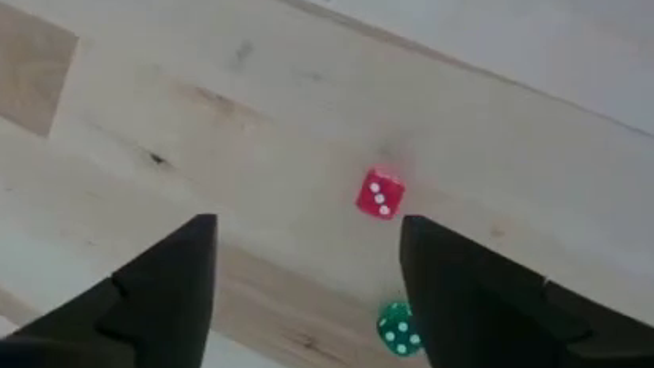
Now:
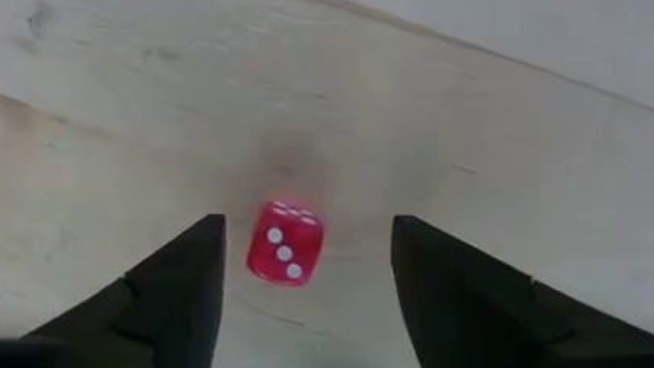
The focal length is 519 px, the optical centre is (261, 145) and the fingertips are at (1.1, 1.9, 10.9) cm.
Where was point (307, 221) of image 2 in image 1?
[395, 181]
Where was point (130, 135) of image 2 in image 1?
[292, 123]
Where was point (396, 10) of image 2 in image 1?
[463, 57]
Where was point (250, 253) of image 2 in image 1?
[358, 196]
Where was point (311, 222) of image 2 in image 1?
[397, 183]
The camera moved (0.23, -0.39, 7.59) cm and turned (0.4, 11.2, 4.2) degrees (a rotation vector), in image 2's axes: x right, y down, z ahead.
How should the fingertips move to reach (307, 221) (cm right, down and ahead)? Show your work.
Match in image 1: (395, 181)
Lens distortion: small
Corrected for the turn = (395, 181) rotated by (-0.4, -11.2, -4.2) degrees = (293, 178)
Disparity in y = 178 − 221 = -43 px
Pixels from centre = 178 − 145 = 33 px
Depth = (focal length × move down − pixels from centre × move ahead) ÷ disparity = (519 × (-0.39) − 33 × 7.59) ÷ (-43) = (-202.41 − 250.47) ÷ (-43) = -452.88 ÷ (-43) = 10.5 cm
Right of the camera = (x − centre x) × depth ÷ focal length = (307 − 261) × 10.5 ÷ 519 = 0.9 cm
Down from the camera = (y − centre y) × depth ÷ focal length = (221 − 145) × 10.5 ÷ 519 = 1.5 cm
Offset = (right, down, depth) − fingertips = (0.9, 1.5, 10.5) − (1.1, 1.9, 10.9) = (-0.2, -0.4, -0.4) cm
Between the fingers? yes
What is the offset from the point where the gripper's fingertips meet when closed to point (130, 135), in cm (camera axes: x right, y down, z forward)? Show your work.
Match in image 1: (292, 123)
Lens distortion: small
Corrected for the turn = (292, 123) rotated by (-0.4, -11.2, -4.2) degrees = (189, 128)
Disparity in x = 189 − 130 = 59 px
Pixels from centre = 189 − 261 = -72 px
Depth = (focal length × move right − pixels from centre × move ahead) ÷ disparity = (519 × 0.23 − (-72) × 7.59) ÷ 59 = (119.37 − (-546.48)) ÷ 59 = 665.85 ÷ 59 = 11.3 cm
Right of the camera = (x − centre x) × depth ÷ focal length = (130 − 261) × 11.3 ÷ 519 = -2.9 cm
Down from the camera = (y − centre y) × depth ÷ focal length = (135 − 145) × 11.3 ÷ 519 = -0.2 cm
Offset = (right, down, depth) − fingertips = (-2.9, -0.2, 11.3) − (1.1, 1.9, 10.9) = (-4.0, -2.1, 0.4) cm
Between the fingers? maybe
